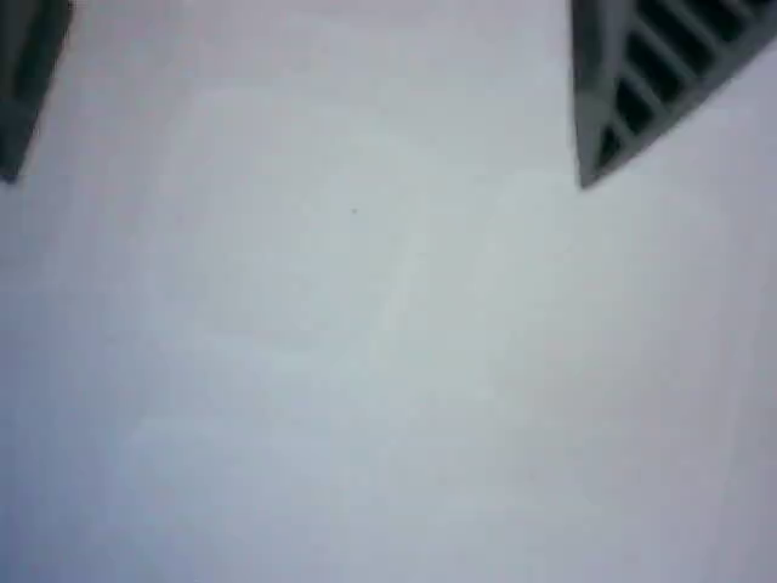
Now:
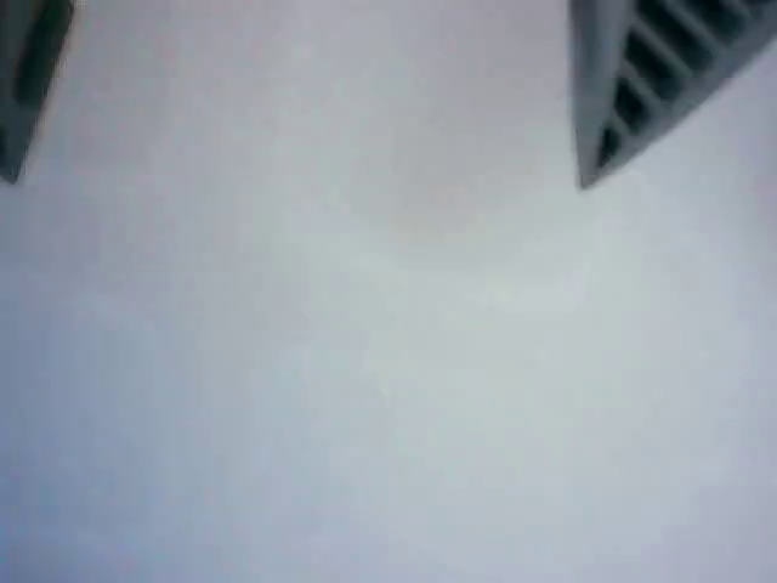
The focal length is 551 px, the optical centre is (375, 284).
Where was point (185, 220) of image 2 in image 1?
[310, 209]
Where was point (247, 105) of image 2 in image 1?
[347, 101]
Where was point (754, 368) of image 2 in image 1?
[766, 306]
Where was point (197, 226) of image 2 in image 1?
[319, 214]
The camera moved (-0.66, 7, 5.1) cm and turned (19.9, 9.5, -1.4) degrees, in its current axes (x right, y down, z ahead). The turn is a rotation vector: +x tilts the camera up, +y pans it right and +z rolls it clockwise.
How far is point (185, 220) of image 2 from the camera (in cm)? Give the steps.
Match in image 1: (310, 209)
Lens distortion: small
With the camera's turn undone = (310, 209) rotated by (-19.9, -9.5, 1.4) degrees = (212, 401)
Disparity in y = 401 − 220 = 181 px
Pixels from centre = 401 − 284 = 117 px
Depth = (focal length × move down − pixels from centre × move ahead) ÷ disparity = (551 × 7 − 117 × 5.1) ÷ 181 = (3857 − 596.7) ÷ 181 = 3260.3 ÷ 181 = 18.0 cm
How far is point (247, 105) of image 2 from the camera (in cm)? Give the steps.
Match in image 1: (347, 101)
Lens distortion: small
With the camera's turn undone = (347, 101) rotated by (-19.9, -9.5, 1.4) degrees = (259, 296)
Disparity in y = 296 − 105 = 191 px
Pixels from centre = 296 − 284 = 12 px
Depth = (focal length × move down − pixels from centre × move ahead) ÷ disparity = (551 × 7 − 12 × 5.1) ÷ 191 = (3857 − 61.2) ÷ 191 = 3795.8 ÷ 191 = 19.9 cm
